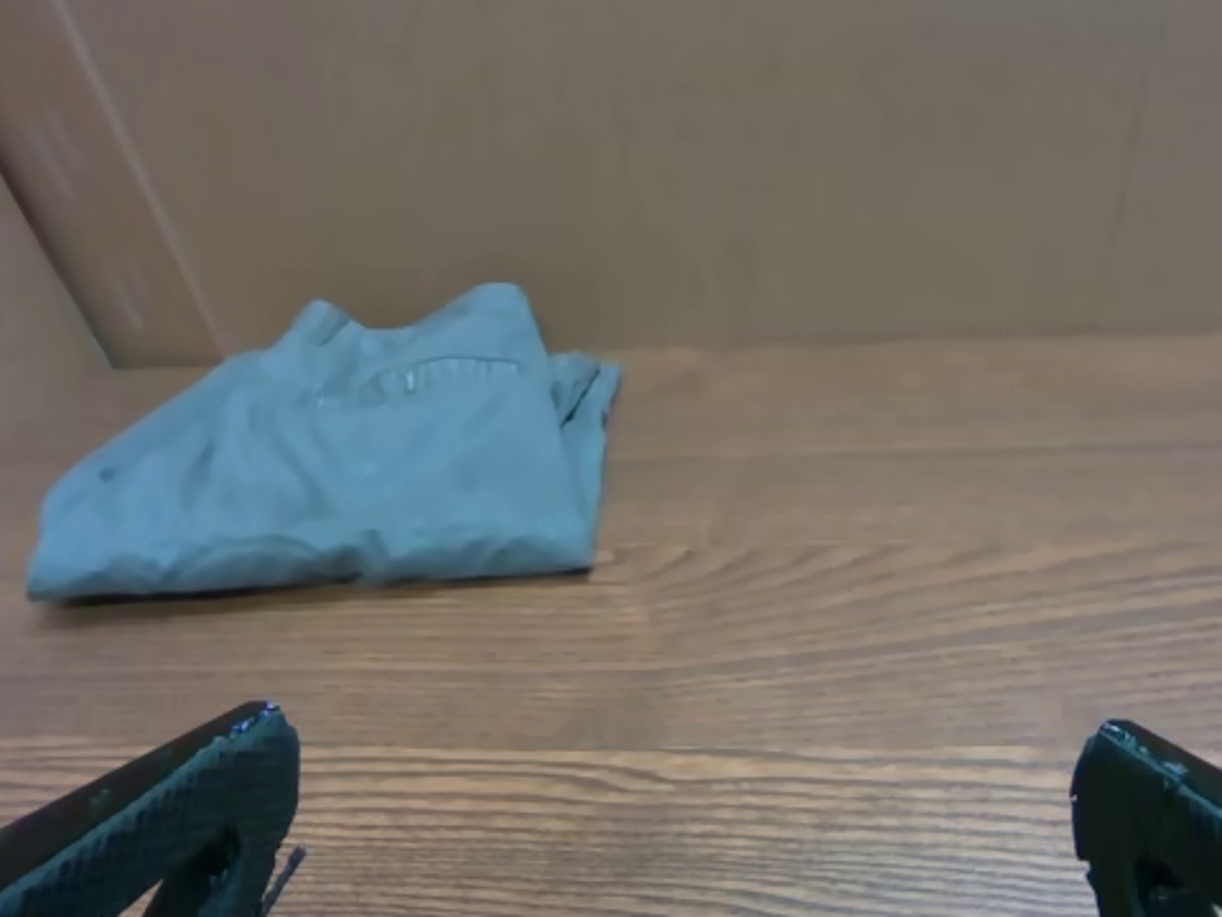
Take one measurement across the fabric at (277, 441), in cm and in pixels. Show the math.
Physical size ≈ 27.5 cm
Opposite edges: (98, 451), (604, 425)
Size in the image = √((604 - 98)² + (451 - 425)²) = 507 px
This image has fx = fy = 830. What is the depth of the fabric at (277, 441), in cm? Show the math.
Depth = focal length · physical size / size in the image = 830 · 27.5 / 507 = 45.0 cm
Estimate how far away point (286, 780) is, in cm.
9.4
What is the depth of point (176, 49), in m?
0.522
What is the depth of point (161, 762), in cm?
7.5
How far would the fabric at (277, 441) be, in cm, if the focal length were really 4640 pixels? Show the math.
Depth = focal length · physical size / size in the image = 4640 · 27.5 / 507 = 251.7 cm
